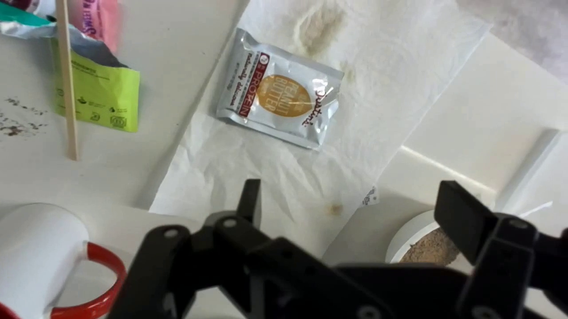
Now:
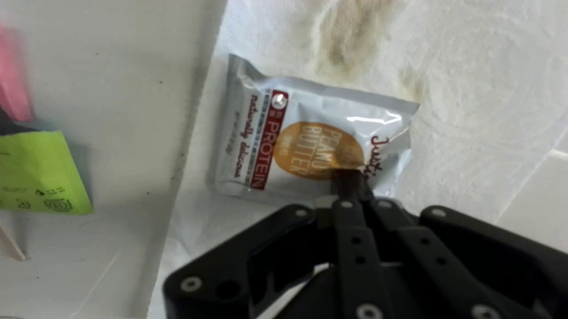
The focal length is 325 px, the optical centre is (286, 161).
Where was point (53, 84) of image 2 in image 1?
[131, 41]
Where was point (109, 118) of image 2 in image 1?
[163, 67]
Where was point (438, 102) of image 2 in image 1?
[360, 85]
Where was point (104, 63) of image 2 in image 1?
[167, 32]
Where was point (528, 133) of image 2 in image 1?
[407, 111]
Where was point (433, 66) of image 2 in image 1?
[359, 64]
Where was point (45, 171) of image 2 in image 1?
[122, 95]
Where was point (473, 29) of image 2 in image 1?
[381, 46]
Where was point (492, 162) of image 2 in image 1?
[388, 126]
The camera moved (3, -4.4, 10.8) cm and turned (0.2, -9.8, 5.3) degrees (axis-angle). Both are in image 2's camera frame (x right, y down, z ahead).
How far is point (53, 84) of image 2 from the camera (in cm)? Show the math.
Same point in image 1: (131, 41)
Lens distortion: small
With the camera's turn undone = (131, 41) rotated by (-0.2, 9.8, -5.3) degrees = (185, 61)
Disparity in x = 185 - 53 = 132 px
Pixels from centre = 185 - 286 = -101 px
Depth = (focal length × move right - pixels from centre × move ahead) / disparity = (325 × 3 - (-101) × 10.8) / 132 = (975 - (-1090.8)) / 132 = 2065.8 / 132 = 15.7 cm
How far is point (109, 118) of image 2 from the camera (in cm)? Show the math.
Same point in image 1: (163, 67)
Lens distortion: small
With the camera's turn undone = (163, 67) rotated by (-0.2, 9.8, -5.3) degrees = (216, 82)
Disparity in x = 216 - 109 = 107 px
Pixels from centre = 216 - 286 = -70 px
Depth = (focal length × move right - pixels from centre × move ahead) / disparity = (325 × 3 - (-70) × 10.8) / 107 = (975 - (-756)) / 107 = 1731 / 107 = 16.2 cm
